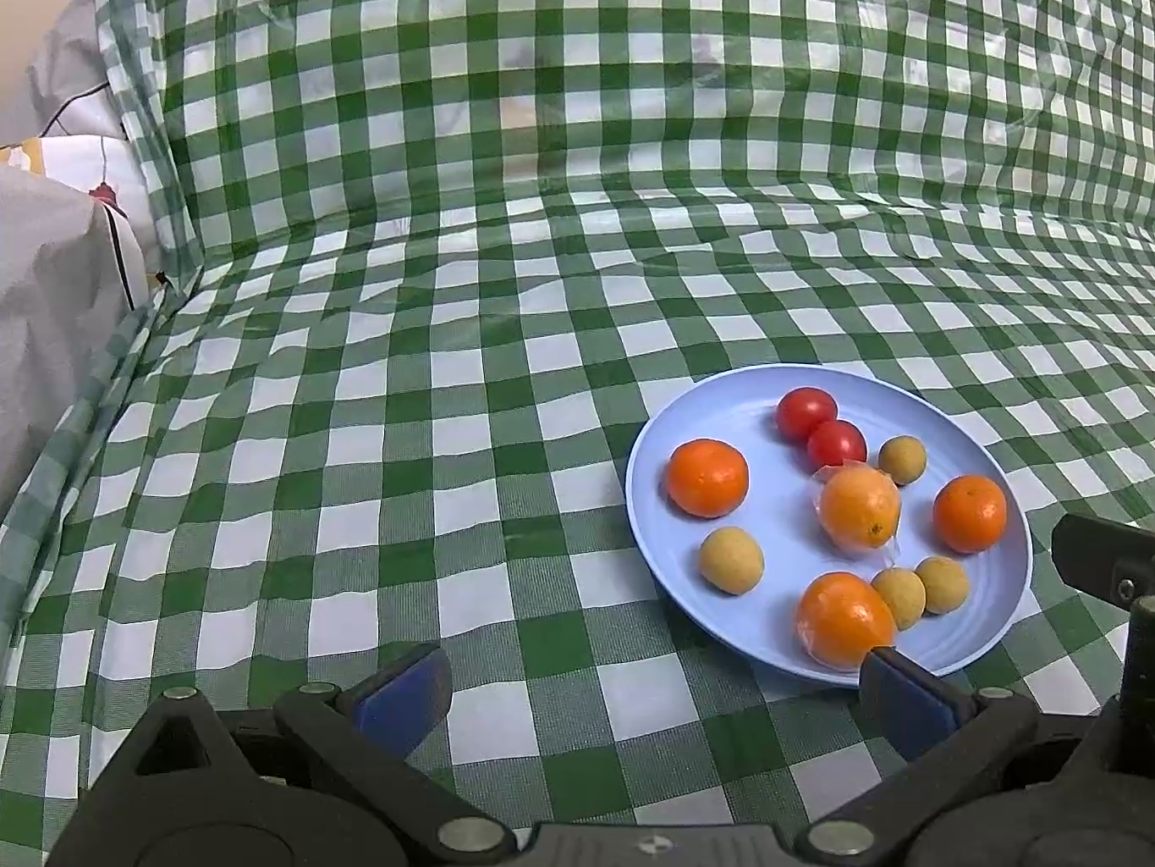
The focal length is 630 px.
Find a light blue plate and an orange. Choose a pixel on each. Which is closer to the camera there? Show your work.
Light blue plate: pixel (730, 405), depth ≈ 34.6 cm
Orange: pixel (707, 474), depth ≈ 28.6 cm
Compare the depths: 28.6 < 34.6
Closer: orange
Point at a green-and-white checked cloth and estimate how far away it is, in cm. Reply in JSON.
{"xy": [472, 196], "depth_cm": 52.8}
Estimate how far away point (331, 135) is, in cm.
44.8
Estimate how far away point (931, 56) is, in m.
0.531
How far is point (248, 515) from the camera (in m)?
0.280
